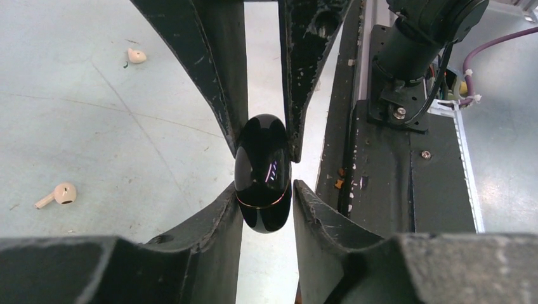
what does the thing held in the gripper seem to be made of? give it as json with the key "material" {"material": "plastic"}
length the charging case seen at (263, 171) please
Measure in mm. approximately 55 millimeters
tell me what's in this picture a robot gripper holds a glossy black rounded case over a pale scratched table, with two beige-pink earbuds lying to the left and some dark robot hardware and cables on the right.
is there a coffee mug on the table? no, there's no coffee mug there.
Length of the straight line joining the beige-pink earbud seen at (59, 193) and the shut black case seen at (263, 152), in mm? approximately 205 millimeters
